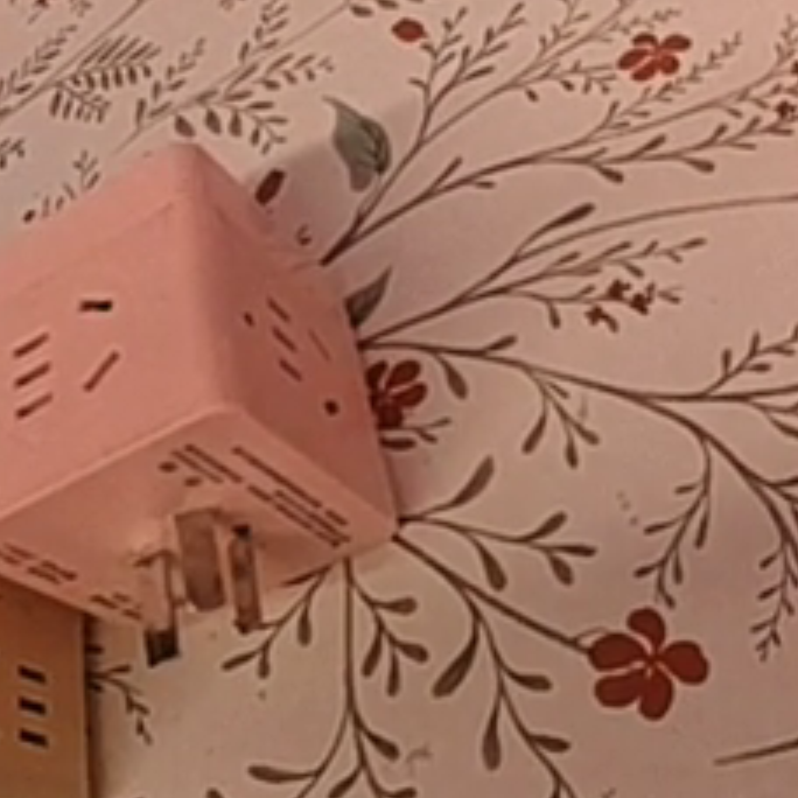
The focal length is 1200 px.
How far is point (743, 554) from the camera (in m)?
0.19
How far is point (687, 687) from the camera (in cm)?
18.4
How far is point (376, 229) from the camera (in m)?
0.25
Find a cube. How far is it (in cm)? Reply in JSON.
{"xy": [162, 386], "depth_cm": 17.8}
